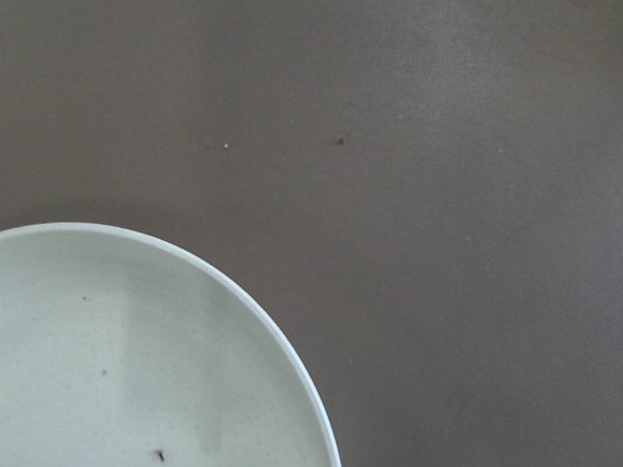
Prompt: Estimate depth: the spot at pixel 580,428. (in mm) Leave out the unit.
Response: 178

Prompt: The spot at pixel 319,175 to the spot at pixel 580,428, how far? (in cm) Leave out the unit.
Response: 13.4

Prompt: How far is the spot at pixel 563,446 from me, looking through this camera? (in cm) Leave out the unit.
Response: 17.8

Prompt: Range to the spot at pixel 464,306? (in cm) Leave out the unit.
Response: 18.8

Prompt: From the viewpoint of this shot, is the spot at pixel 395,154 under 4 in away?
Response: No

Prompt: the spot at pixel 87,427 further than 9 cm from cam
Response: Yes

